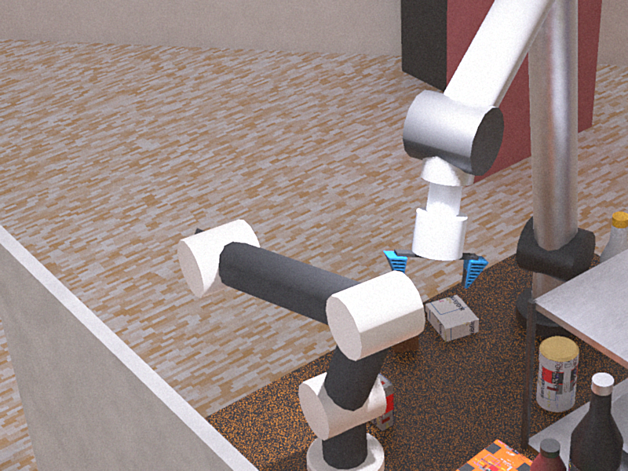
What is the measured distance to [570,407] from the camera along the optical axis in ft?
7.055

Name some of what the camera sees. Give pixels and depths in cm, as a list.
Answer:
- box (451, 318): 233.5 cm
- bottle (597, 432): 179.1 cm

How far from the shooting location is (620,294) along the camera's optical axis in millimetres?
1915

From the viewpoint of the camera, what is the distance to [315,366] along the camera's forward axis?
229.0cm

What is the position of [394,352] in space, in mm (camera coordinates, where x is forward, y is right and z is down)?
(2311, 150, 217)

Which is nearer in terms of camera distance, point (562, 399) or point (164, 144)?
point (562, 399)

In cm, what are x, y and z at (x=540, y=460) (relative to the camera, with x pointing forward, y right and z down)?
(186.6, 34.0, 33.8)

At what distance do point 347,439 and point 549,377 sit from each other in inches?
14.98

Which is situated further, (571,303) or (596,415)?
(571,303)

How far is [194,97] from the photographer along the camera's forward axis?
478.6cm

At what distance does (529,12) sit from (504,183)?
2.356 metres

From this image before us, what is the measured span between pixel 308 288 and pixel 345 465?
0.364 m

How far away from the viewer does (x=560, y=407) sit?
2.139 metres

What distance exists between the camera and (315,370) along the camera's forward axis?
2278 millimetres

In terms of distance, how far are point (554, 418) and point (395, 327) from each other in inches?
21.42

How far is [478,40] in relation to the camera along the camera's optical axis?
1.822 meters

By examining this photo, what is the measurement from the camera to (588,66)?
426.6 centimetres

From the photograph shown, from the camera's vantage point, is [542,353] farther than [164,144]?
No
